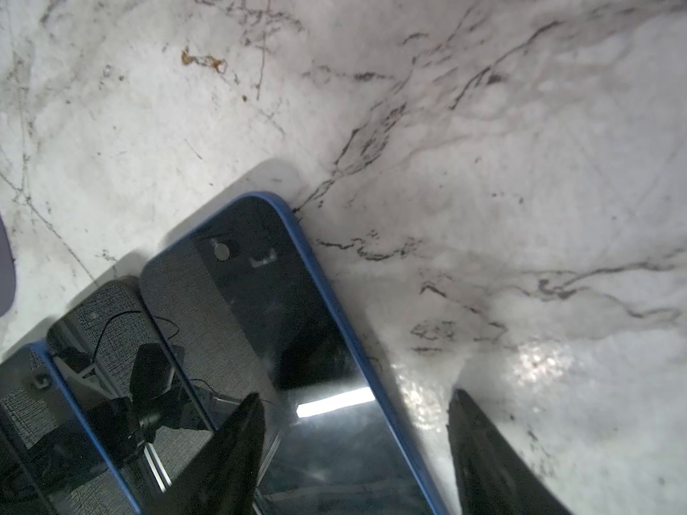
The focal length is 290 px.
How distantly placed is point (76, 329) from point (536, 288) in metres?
0.182

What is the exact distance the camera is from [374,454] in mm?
100

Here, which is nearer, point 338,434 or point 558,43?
point 558,43

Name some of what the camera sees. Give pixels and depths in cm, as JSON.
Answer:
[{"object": "blue-cased phone", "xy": [271, 312], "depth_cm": 9.9}]

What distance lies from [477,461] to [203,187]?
0.389 ft

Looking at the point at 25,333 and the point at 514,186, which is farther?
the point at 25,333

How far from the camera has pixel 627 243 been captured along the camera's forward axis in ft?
0.242

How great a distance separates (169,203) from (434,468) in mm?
136

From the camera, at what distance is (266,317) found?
0.100m

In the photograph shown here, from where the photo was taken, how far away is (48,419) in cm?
15.4

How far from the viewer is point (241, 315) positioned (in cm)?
10.3

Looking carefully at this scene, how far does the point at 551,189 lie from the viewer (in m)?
0.076

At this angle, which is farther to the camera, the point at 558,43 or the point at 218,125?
the point at 218,125

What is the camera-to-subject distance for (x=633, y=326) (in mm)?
77

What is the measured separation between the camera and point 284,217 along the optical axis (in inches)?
3.52

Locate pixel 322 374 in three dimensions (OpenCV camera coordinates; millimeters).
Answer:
(-7, 37, 98)

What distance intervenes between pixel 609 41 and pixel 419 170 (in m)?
0.051

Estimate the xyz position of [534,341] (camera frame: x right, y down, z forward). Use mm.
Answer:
(57, 23, 86)
